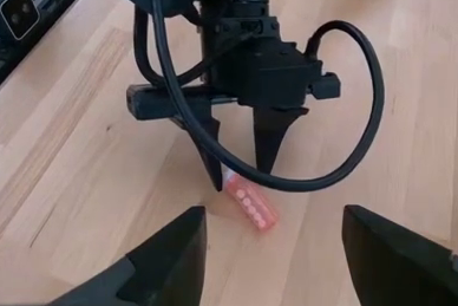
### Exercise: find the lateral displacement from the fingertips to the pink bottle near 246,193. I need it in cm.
left: 0.3 cm

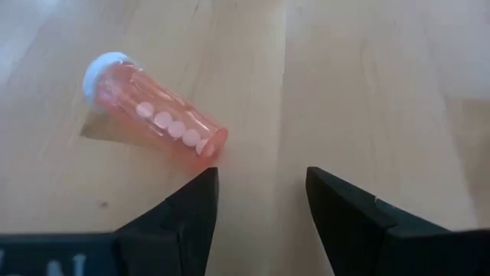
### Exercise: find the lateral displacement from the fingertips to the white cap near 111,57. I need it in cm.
left: 7.0 cm

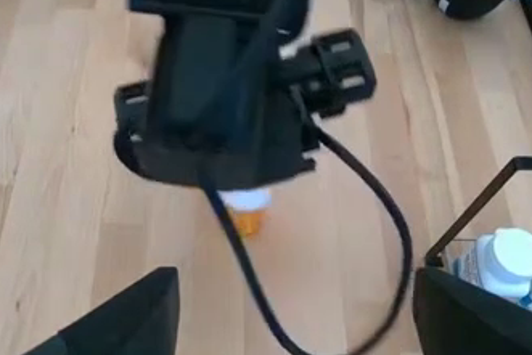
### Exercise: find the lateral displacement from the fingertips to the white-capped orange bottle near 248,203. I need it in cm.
left: 0.7 cm

